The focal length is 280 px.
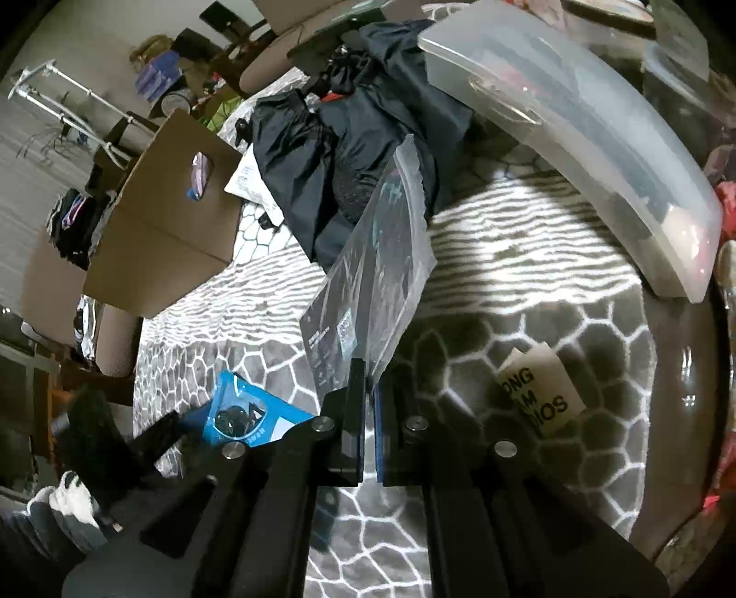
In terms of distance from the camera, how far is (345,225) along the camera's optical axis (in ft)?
0.652

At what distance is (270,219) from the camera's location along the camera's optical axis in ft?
0.821

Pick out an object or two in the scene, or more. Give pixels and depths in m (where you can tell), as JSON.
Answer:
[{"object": "long translucent plastic bin", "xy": [575, 129], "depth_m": 0.083}, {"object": "dark jacket", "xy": [349, 134], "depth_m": 0.193}, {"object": "tan printed card", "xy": [543, 390], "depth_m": 0.105}, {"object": "clear plastic bag", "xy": [376, 276]}, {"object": "brown cardboard box", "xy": [161, 221], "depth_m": 0.216}]

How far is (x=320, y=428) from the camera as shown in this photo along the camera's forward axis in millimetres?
79

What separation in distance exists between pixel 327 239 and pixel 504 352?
0.141 meters

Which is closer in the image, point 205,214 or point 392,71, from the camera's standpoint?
point 392,71

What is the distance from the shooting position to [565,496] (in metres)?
0.044

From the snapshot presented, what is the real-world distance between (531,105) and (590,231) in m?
0.082

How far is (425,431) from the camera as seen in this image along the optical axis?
7.6 cm

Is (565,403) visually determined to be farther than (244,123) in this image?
No

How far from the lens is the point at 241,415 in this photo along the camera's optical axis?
0.198 m

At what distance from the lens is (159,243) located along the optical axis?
0.233 meters

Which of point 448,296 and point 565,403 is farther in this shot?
point 448,296

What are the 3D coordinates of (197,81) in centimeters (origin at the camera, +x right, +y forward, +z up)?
(-105.7, 115.1, 134.8)

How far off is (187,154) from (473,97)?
0.303 meters

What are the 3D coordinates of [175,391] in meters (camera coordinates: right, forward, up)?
(-0.242, 0.288, -0.120)

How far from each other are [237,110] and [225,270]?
1.543 feet

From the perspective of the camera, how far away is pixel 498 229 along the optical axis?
0.511 feet
